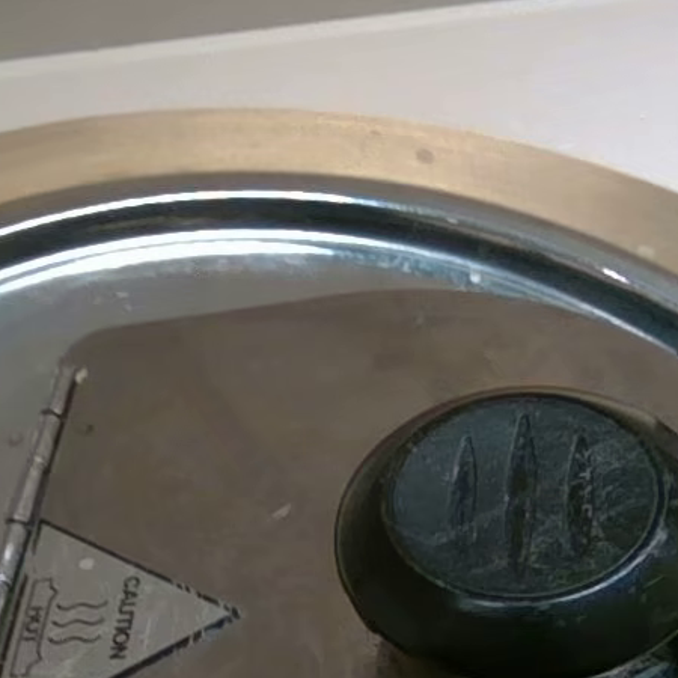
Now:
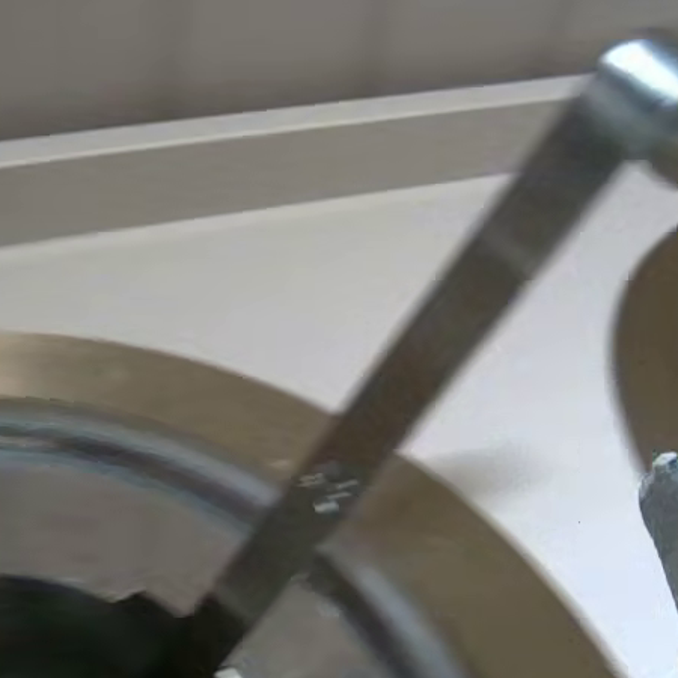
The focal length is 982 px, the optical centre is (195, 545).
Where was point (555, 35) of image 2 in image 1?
out of view
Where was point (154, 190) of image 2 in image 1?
out of view
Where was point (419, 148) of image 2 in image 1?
out of view
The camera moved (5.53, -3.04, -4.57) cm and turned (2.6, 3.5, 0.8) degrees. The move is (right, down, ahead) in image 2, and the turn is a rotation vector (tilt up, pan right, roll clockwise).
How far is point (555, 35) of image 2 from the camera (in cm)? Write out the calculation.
Match in image 1: out of view, so can't triangulate
Estimated depth ≈ 35.4 cm
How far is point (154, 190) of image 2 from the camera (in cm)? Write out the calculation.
Match in image 1: out of view, so can't triangulate
Estimated depth ≈ 32.4 cm
